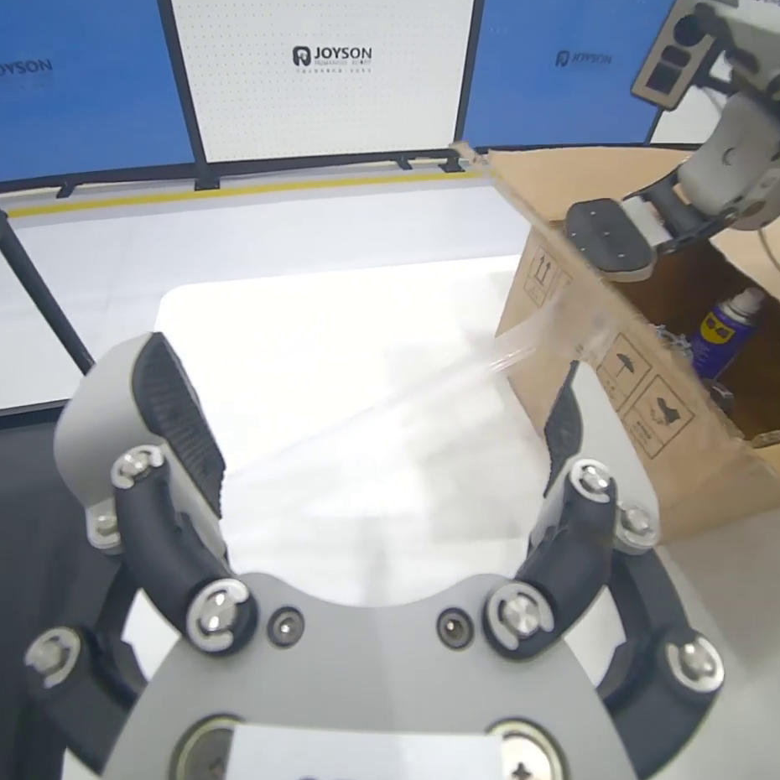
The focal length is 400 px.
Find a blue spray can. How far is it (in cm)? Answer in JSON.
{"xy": [727, 330], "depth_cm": 37.3}
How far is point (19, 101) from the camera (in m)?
1.72
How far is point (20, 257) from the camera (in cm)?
49.1
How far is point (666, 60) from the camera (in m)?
0.24
